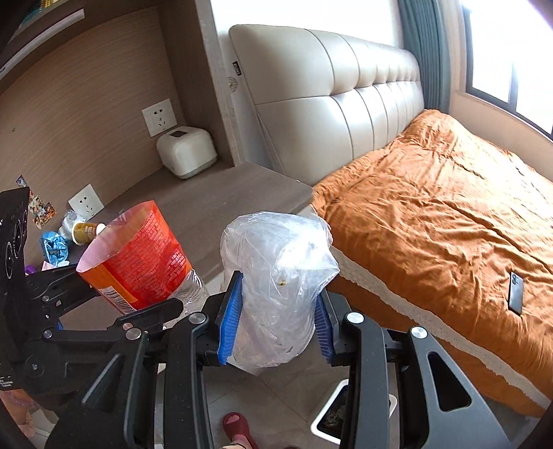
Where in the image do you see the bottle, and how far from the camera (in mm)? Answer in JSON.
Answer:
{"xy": [142, 261], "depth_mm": 112}

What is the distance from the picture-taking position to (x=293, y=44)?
1.603ft

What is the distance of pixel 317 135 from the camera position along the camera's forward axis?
0.64m

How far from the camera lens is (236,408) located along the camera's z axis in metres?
0.68

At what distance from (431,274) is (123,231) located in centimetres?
67.8

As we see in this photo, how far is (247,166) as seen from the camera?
46.7 centimetres

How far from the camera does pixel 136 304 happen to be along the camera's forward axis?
120 mm

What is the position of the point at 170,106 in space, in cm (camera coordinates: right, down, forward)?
(-29.5, -32.7, 48.4)

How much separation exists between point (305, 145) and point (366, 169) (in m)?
0.31

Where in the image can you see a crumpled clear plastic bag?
[277, 271]

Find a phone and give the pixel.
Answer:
(516,292)

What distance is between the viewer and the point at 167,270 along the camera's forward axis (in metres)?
0.13

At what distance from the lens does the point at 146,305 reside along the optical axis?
12.3cm

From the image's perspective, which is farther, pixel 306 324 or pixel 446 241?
pixel 446 241

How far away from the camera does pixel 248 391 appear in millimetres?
738

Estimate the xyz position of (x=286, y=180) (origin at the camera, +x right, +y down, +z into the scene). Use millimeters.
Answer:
(20, -84, 404)

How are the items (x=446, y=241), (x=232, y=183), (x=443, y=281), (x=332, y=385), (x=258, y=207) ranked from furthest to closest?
(x=332, y=385) → (x=446, y=241) → (x=443, y=281) → (x=232, y=183) → (x=258, y=207)

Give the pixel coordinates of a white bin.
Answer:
[342,413]

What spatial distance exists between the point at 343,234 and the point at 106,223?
0.68 m

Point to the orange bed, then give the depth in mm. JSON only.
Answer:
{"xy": [435, 212], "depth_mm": 633}

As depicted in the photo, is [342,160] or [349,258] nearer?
[349,258]

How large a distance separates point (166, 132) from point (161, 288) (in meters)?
0.55
